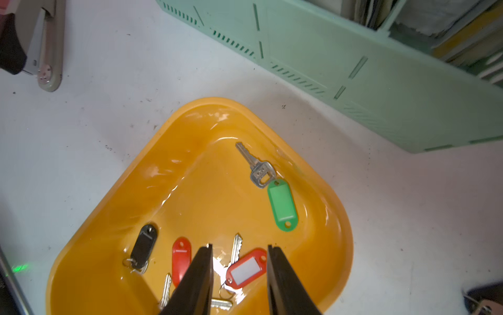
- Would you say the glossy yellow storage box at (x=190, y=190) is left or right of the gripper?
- Left
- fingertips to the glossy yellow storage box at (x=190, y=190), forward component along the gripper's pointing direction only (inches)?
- 4.1 in
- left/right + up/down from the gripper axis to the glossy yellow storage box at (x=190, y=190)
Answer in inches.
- 2.5 in to the left and 1.4 in down
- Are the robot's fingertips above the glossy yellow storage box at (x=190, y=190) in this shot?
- No
